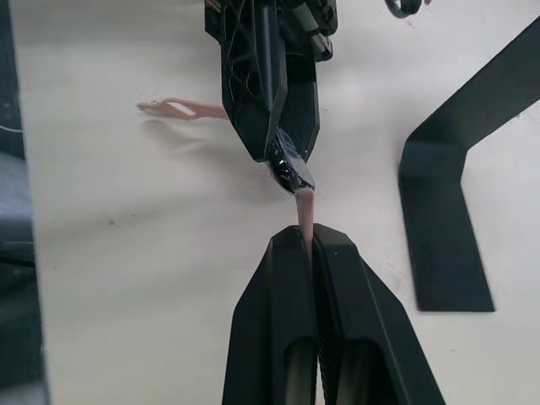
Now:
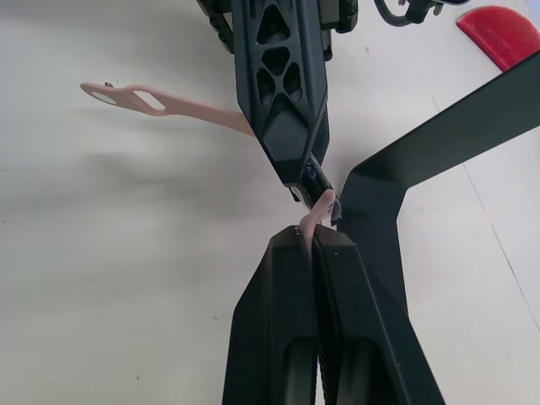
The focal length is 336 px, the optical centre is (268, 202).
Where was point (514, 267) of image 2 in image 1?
out of view
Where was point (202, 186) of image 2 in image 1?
[262, 172]
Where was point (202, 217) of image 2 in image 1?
[265, 199]
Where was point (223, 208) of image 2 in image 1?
[283, 189]
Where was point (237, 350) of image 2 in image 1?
on the gripper
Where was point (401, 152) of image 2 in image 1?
[455, 109]
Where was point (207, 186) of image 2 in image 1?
[266, 170]
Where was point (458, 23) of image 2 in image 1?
out of view
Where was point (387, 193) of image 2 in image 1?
[449, 156]
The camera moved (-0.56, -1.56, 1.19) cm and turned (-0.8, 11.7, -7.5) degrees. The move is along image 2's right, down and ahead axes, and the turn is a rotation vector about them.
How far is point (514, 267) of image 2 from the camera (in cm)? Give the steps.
Match in image 1: out of view, so can't triangulate
Depth ≈ 29.6 cm
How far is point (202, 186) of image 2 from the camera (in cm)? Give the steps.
Match in image 1: (262, 172)
Lens distortion: small
Without the rotation = (262, 172) rotated by (0.8, -11.7, 7.5) degrees = (197, 161)
Parallax in y = 161 - 186 = -25 px
Pixels from centre = 161 - 202 = -41 px
Depth = (focal length · move down - pixels from centre · move ahead) / parallax = (336 · (-1.56) - (-41) · 1.19) / (-25) = (-524.16 - (-48.79)) / (-25) = -475.37 / (-25) = 19.0 cm
